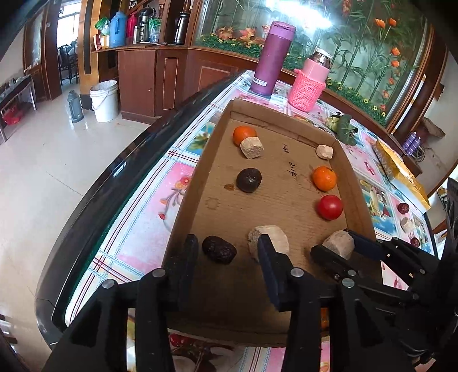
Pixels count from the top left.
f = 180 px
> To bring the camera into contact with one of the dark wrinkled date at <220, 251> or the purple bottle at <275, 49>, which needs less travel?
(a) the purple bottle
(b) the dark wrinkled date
(b) the dark wrinkled date
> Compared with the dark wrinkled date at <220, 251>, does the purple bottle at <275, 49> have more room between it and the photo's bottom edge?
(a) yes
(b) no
(a) yes
